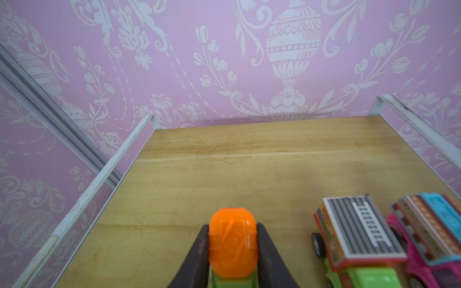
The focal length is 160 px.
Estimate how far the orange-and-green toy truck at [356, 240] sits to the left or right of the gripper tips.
6.0 cm to the right

